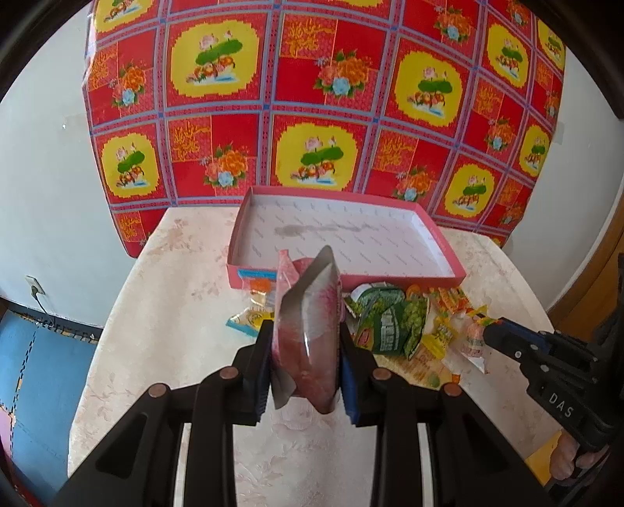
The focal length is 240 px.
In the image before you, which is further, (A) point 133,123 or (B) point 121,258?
(B) point 121,258

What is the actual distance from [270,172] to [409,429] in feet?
1.11

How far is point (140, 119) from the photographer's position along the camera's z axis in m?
0.23

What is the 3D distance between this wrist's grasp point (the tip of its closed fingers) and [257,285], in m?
0.10

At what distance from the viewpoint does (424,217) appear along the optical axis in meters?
0.35

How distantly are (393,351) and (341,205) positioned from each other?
0.26 m

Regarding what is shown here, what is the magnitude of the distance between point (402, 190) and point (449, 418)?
0.37 metres

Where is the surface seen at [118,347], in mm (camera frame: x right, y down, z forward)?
(-169, 75, 163)

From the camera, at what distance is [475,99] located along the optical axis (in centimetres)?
22.9

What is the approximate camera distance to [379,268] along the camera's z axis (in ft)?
0.93

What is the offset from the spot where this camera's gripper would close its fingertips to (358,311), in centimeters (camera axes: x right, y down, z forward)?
(4.9, 0.5, 7.0)

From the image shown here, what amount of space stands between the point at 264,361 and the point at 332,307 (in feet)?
0.11

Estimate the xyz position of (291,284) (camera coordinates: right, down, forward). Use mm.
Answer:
(-4, 7, 97)

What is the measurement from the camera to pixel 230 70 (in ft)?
0.70

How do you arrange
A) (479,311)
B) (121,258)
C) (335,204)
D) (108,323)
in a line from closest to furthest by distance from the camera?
(108,323)
(479,311)
(335,204)
(121,258)

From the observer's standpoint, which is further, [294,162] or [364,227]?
[364,227]

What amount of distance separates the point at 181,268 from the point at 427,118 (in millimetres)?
390

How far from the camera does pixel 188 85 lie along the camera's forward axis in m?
0.22

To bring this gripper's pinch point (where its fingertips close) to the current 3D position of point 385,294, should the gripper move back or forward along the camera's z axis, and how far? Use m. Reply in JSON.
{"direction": "forward", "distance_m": 0.074}

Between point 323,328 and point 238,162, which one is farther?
point 238,162

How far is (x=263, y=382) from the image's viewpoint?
0.251 feet

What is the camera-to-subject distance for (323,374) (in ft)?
0.27

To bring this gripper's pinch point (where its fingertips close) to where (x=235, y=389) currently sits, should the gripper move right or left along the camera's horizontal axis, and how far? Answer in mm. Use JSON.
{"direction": "left", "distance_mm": 22}

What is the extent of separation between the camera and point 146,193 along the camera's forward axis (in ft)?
1.04

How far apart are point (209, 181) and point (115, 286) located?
401mm

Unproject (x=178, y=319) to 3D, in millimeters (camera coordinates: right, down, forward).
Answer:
(-117, 51, 201)

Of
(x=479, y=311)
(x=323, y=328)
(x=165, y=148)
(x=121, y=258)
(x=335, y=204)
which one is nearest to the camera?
(x=323, y=328)
